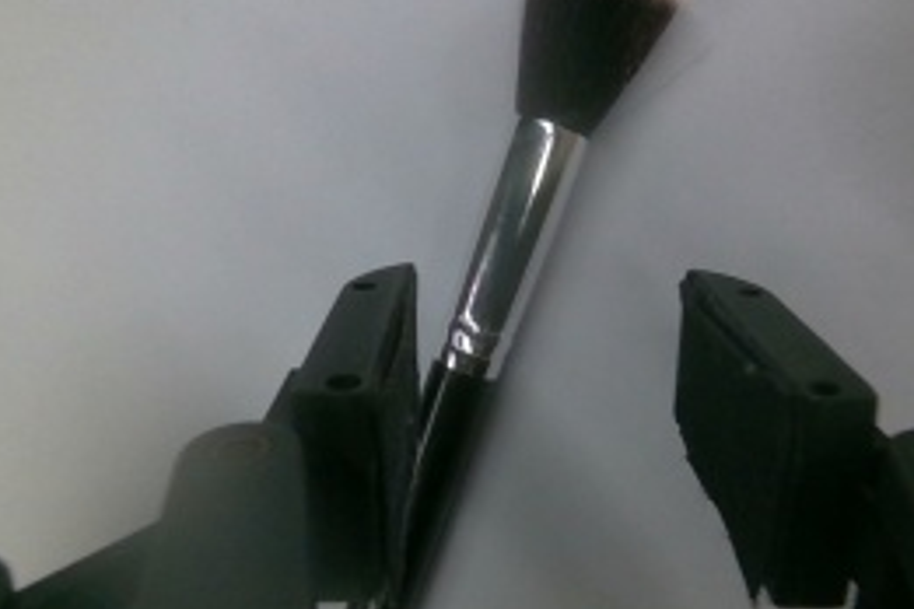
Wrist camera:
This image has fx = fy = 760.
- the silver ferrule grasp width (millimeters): 11
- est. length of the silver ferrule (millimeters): 46
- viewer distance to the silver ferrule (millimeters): 129
